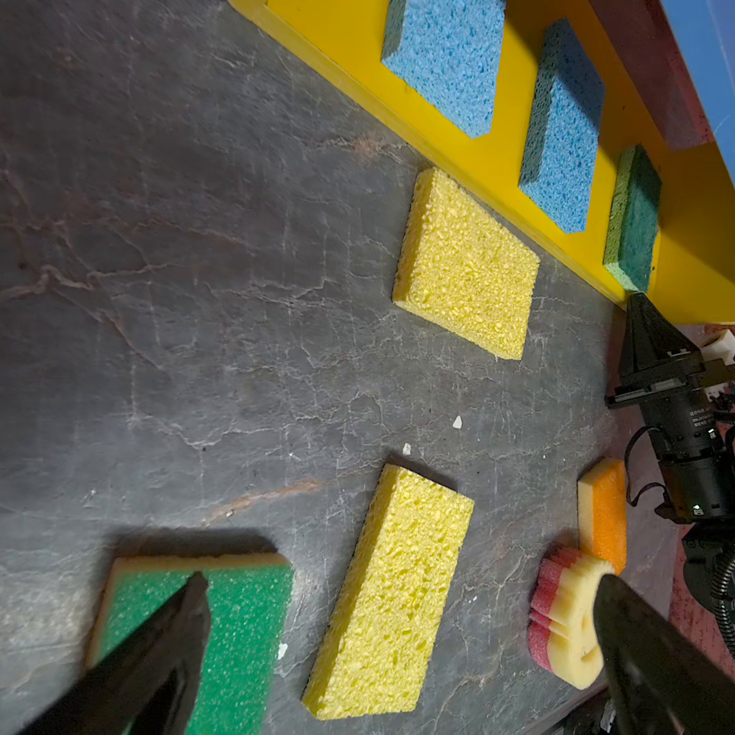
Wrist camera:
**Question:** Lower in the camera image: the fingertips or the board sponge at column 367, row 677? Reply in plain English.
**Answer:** In the camera image, the board sponge at column 367, row 677 appears lower than the fingertips.

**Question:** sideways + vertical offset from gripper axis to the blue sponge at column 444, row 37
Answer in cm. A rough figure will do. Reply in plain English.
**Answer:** The alignment correction needed for the blue sponge at column 444, row 37 in gripper coordinates is 3 centimetres right and 13 centimetres up.

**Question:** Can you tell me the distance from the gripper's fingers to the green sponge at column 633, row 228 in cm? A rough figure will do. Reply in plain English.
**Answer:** From the fingertips, the distance to the green sponge at column 633, row 228 comes to 41 centimetres.

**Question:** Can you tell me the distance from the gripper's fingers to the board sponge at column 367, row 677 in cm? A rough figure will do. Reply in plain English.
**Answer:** From the fingertips, the distance to the board sponge at column 367, row 677 comes to 17 centimetres.

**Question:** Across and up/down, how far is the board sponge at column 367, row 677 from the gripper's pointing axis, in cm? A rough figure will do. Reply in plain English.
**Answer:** To center the board sponge at column 367, row 677 on the tool axis, the gripper moves 2 centimetres left and 15 centimetres down.

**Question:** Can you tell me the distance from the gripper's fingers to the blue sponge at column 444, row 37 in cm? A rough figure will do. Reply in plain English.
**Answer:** From the fingertips, the distance to the blue sponge at column 444, row 37 comes to 25 centimetres.

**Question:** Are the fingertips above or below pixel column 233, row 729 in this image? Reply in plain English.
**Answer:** In the image, the fingertips are above pixel column 233, row 729.

